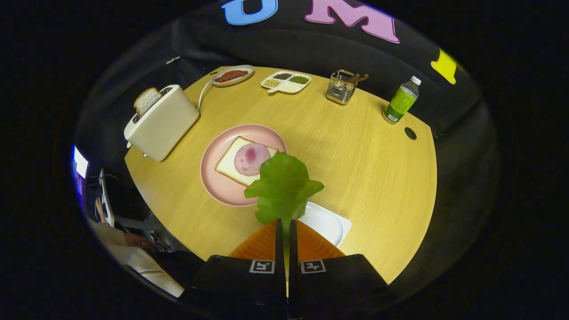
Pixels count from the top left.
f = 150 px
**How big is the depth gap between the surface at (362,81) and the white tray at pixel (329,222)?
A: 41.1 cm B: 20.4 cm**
B

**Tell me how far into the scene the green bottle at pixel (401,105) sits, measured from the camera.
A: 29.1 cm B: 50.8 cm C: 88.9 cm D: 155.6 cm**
A

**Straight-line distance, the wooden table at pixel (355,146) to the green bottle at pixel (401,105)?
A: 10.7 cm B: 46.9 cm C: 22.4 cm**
C

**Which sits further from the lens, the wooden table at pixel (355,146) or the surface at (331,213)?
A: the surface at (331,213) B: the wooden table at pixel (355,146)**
B

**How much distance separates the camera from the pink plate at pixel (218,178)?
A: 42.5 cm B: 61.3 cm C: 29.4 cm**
C

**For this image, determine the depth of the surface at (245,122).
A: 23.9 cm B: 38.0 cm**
B

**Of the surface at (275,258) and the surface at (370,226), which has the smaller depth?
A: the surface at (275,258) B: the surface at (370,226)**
A

